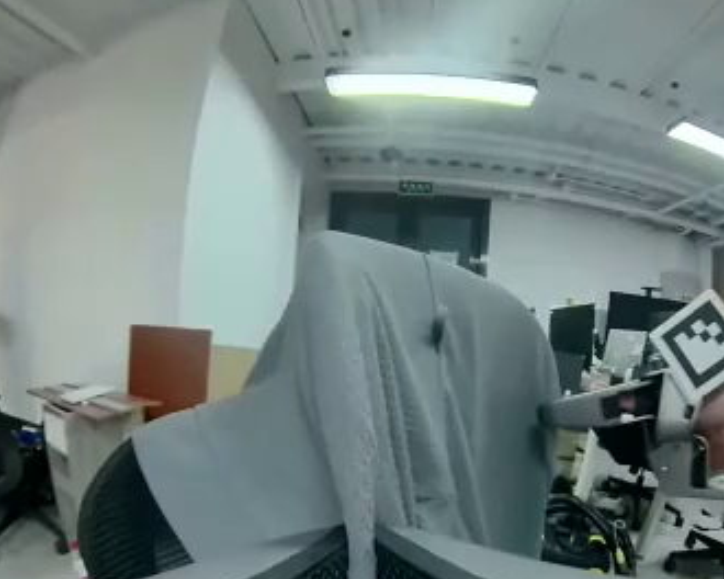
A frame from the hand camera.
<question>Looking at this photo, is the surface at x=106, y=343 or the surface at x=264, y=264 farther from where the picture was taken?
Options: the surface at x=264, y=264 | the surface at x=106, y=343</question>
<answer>the surface at x=264, y=264</answer>
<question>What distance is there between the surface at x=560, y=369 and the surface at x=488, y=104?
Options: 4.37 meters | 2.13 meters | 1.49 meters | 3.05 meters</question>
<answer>2.13 meters</answer>
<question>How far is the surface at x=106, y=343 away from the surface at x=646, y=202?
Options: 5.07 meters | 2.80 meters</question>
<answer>5.07 meters</answer>
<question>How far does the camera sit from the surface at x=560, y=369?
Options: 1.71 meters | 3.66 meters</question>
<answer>1.71 meters</answer>
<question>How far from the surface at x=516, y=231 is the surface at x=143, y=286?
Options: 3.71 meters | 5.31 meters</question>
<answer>3.71 meters</answer>
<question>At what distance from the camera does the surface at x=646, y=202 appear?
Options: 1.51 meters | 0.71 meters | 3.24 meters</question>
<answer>3.24 meters</answer>
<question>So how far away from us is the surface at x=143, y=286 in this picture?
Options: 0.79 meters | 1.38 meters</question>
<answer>1.38 meters</answer>
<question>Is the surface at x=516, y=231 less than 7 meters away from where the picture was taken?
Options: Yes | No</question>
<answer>Yes</answer>
